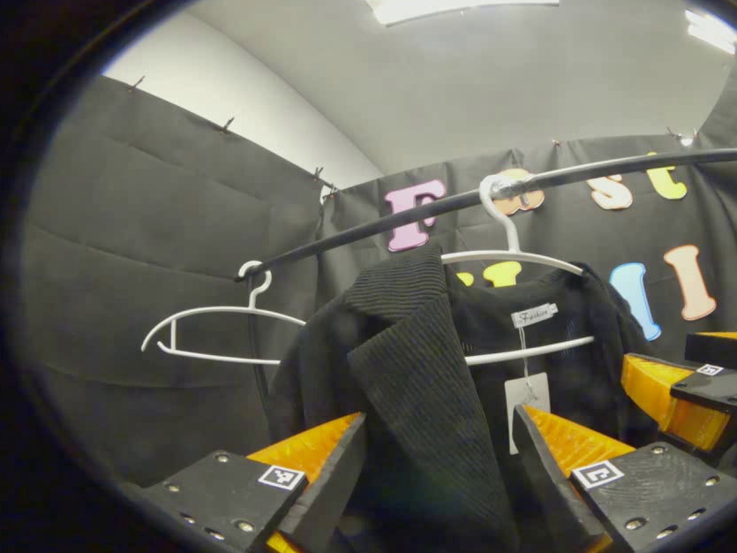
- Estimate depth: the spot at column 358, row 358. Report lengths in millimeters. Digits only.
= 159
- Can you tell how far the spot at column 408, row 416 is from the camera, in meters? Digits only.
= 0.131
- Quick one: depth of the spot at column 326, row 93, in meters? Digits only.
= 2.173
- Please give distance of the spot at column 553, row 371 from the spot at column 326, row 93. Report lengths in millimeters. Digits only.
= 2935
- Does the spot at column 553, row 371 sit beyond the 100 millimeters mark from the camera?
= Yes.
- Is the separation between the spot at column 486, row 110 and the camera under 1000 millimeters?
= No.
